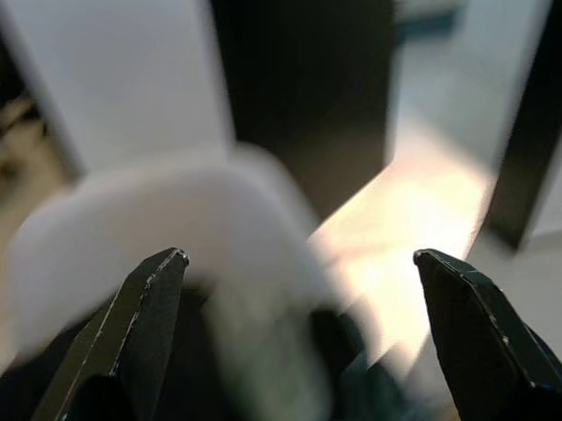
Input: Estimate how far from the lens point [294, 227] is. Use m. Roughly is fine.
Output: It's about 0.33 m away.
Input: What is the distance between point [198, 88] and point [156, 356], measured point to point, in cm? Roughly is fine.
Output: It comes to 74 cm.
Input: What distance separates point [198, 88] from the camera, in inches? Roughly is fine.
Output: Maybe 30 in.
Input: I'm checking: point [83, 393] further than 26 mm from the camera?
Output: yes
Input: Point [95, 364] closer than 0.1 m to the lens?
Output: yes
